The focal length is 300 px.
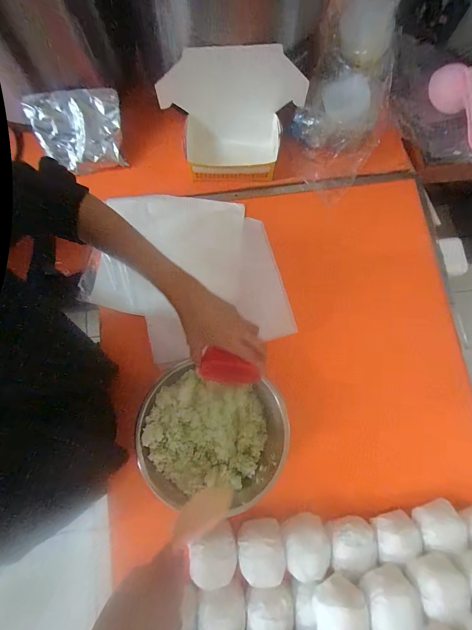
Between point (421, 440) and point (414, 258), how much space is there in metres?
0.365

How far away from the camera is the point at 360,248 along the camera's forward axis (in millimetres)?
645

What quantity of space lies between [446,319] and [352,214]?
11.11 inches

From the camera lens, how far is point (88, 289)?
0.554 metres

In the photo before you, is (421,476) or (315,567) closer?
(315,567)

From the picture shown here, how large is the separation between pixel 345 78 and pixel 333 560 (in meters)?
0.854

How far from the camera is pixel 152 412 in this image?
46.7 centimetres

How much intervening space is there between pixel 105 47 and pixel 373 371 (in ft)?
2.756

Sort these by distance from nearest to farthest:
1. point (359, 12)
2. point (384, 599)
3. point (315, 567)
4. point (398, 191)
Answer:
point (384, 599) → point (315, 567) → point (398, 191) → point (359, 12)

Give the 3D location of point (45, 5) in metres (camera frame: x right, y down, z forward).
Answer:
(-0.316, -0.514, 0.504)

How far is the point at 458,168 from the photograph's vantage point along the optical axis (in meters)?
0.689

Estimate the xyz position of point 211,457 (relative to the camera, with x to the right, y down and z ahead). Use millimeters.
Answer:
(-39, 230, 489)

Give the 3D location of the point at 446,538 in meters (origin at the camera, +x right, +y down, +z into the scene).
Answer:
(0.326, 0.345, 0.469)

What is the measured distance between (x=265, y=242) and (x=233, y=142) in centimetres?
23.0

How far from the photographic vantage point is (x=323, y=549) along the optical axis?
18.12 inches

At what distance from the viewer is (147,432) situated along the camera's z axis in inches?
18.20

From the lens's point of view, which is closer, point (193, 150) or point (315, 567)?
point (315, 567)

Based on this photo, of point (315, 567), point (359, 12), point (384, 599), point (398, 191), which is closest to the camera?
point (384, 599)

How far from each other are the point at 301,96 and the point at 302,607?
849 millimetres

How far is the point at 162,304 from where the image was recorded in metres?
0.584

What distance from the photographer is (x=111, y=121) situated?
595 mm

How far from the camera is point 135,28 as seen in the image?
0.514 meters
